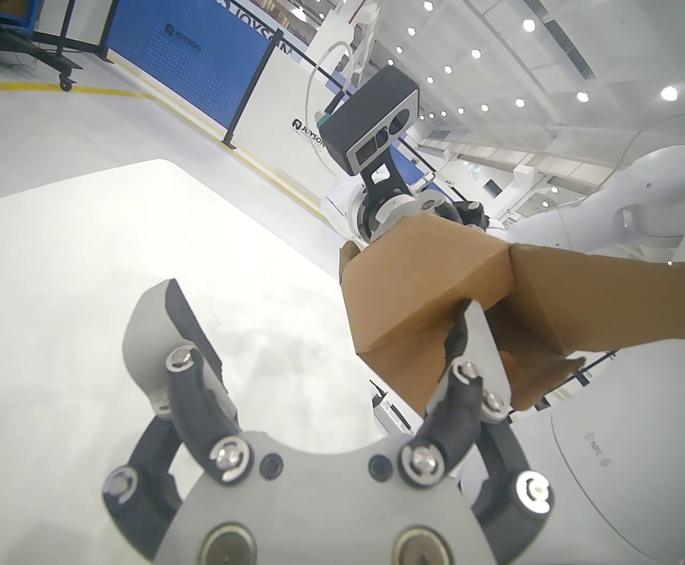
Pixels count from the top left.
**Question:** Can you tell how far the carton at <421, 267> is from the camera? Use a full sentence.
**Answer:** Relative to the camera, the carton at <421, 267> sits at a depth of 12.8 centimetres.

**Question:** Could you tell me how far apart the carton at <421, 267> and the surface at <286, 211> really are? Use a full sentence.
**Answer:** As the crow flies, the carton at <421, 267> to the surface at <286, 211> is 259.1 centimetres.

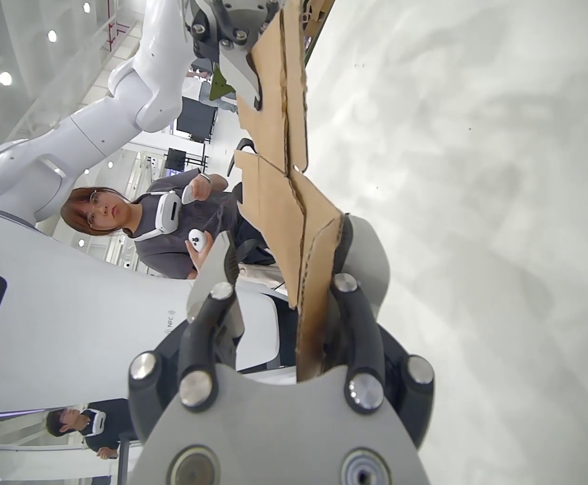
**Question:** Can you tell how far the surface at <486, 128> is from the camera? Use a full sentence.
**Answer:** Relative to the camera, the surface at <486, 128> sits at a depth of 18.1 centimetres.

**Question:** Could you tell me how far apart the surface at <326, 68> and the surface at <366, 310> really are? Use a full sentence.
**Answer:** As the crow flies, the surface at <326, 68> to the surface at <366, 310> is 50.3 centimetres.

